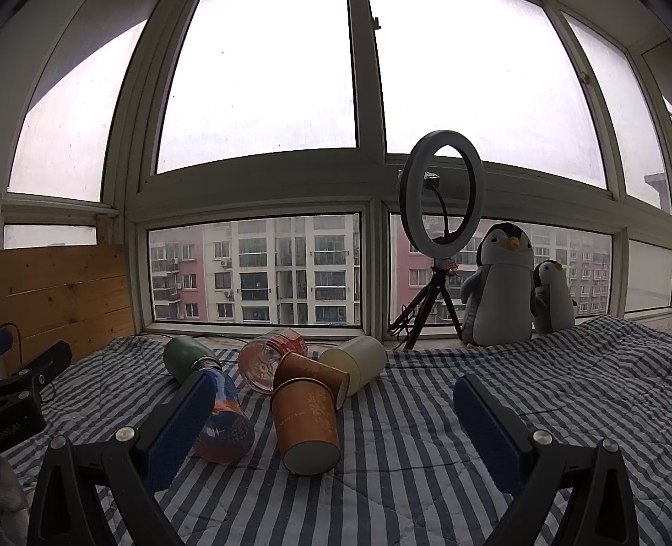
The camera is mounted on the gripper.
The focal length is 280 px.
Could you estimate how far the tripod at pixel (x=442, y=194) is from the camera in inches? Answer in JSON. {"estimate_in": 24}
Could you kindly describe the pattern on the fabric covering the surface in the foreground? The fabric has dark blue-grey and white stripes.
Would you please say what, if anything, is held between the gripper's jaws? Nothing is being held
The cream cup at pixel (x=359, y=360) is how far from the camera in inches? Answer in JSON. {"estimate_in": 15}
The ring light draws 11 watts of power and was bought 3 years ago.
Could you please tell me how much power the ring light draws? 11 watts
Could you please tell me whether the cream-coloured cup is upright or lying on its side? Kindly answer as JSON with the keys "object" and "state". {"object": "cream-coloured cup", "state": "lying on its side"}
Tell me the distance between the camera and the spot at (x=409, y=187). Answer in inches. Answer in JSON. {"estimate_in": 17}
